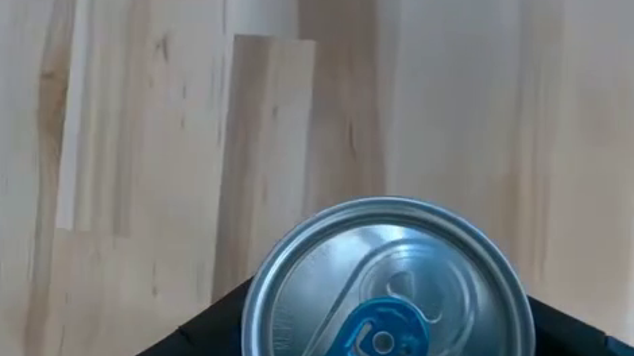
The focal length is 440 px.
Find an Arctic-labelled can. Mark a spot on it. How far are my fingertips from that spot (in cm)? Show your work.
Where the fingertips would meet: pixel (387, 299), depth ≈ 10.9 cm
Arctic-labelled can: pixel (389, 332), depth ≈ 7.4 cm
Forward = object depth - fingertip depth = 7.4 - 10.9 = -3.5 cm
Right of the fingertips ≈ -0.3 cm
Down from the fingertips ≈ 0.0 cm
Straight-line distance = sqrt(forward^2 + right^2 + down^2) = sqrt((-3.5)^2 + (-0.3)^2 + 0.0^2) = 3.5 cm
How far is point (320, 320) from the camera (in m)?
0.076
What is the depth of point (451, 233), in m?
0.075
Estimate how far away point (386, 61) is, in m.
0.233
